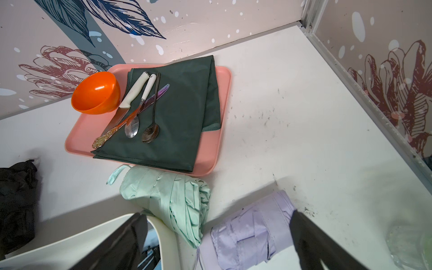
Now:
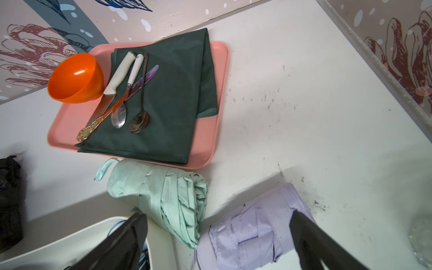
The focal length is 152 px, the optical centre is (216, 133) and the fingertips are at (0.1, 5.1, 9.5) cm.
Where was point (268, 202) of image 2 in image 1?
[264, 205]
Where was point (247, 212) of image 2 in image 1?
[245, 214]
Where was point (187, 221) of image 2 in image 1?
[192, 221]
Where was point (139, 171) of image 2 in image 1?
[150, 176]
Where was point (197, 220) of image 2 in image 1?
[201, 221]
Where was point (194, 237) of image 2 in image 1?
[198, 236]
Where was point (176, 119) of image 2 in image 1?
[184, 131]
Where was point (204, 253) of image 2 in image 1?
[206, 252]
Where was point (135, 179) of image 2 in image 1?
[146, 183]
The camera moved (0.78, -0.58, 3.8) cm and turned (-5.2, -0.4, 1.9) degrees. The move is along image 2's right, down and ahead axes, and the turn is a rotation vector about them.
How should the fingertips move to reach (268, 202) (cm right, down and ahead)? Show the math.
Same point in image 1: (264, 205)
Lens distortion: small
With the camera's turn undone = (264, 205) rotated by (5.2, 0.4, -1.9) degrees = (265, 187)
Disparity in y = 187 − 202 = -15 px
Pixels from centre = 187 − 133 = 54 px
Depth = (focal length × move down − pixels from centre × move ahead) / disparity = (152 × (-0.58) − 54 × 3.8) / (-15) = (-88.16 − 205.2) / (-15) = -293.36 / (-15) = 19.6 cm
Right of the camera ≈ 6.7 cm
Down from the camera ≈ 8.2 cm
From the fingertips = (right, down, depth) − fingertips = (6.7, 8.2, 19.6) − (0.1, 5.1, 9.5) = (6.6, 3.1, 10.1) cm
Between the fingers? no
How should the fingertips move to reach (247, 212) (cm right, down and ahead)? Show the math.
Same point in image 1: (245, 214)
Lens distortion: small
With the camera's turn undone = (245, 214) rotated by (5.2, 0.4, -1.9) degrees = (247, 196)
Disparity in y = 196 − 212 = -16 px
Pixels from centre = 196 − 133 = 63 px
Depth = (focal length × move down − pixels from centre × move ahead) / disparity = (152 × (-0.58) − 63 × 3.8) / (-16) = (-88.16 − 239.4) / (-16) = -327.56 / (-16) = 20.5 cm
Right of the camera ≈ 4.1 cm
Down from the camera ≈ 9.9 cm
From the fingertips = (right, down, depth) − fingertips = (4.1, 9.9, 20.5) − (0.1, 5.1, 9.5) = (4.0, 4.8, 11.0) cm
Between the fingers? no
